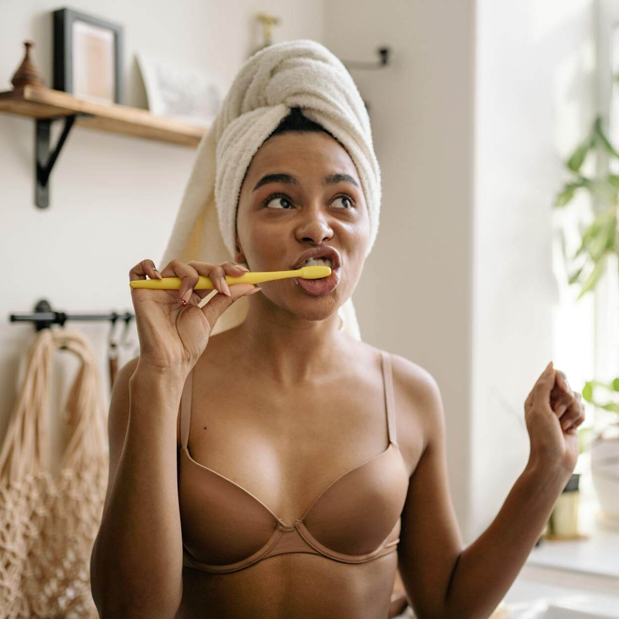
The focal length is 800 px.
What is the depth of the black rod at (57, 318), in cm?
119.9
